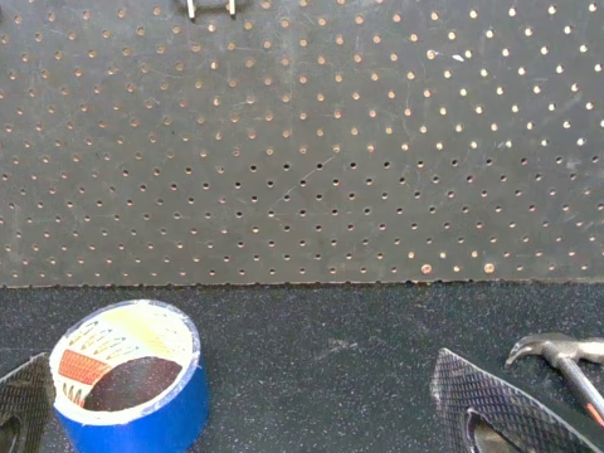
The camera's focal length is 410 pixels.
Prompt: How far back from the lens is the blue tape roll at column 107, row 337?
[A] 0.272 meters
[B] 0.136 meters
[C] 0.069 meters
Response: [A]

